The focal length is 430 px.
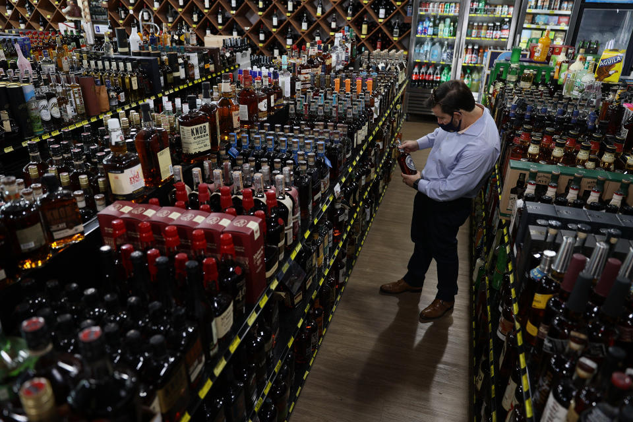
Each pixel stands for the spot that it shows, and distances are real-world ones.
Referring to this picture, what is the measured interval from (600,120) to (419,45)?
582 cm

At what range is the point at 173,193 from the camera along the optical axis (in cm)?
187

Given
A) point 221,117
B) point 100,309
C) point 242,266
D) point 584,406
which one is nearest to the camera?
point 584,406

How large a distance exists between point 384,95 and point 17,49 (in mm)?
3386

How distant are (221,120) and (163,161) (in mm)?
792

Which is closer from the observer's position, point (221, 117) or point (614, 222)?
point (614, 222)

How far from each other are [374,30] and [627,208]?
706 centimetres

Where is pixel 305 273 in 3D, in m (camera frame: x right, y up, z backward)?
(-0.06, -0.36, -2.43)

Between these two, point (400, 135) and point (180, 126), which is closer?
point (180, 126)

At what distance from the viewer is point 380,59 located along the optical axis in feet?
20.5

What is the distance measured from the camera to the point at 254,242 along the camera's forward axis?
57.7 inches

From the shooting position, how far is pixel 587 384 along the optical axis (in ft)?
3.52

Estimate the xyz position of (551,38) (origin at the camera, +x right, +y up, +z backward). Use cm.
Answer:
(413, 303, -751)

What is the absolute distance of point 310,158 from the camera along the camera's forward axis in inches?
89.7

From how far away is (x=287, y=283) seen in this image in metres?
2.25

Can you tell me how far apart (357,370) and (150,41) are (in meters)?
5.52

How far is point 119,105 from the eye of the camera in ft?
13.7

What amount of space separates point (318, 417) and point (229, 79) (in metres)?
2.09

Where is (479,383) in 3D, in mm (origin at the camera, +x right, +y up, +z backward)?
(959, -1013, -2508)

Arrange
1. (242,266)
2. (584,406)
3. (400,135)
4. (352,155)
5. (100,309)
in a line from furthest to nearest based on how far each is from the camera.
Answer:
(400,135) > (352,155) > (242,266) > (100,309) > (584,406)

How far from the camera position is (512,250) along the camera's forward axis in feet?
7.10

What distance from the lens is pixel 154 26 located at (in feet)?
28.1

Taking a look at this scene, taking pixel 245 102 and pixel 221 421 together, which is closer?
pixel 221 421
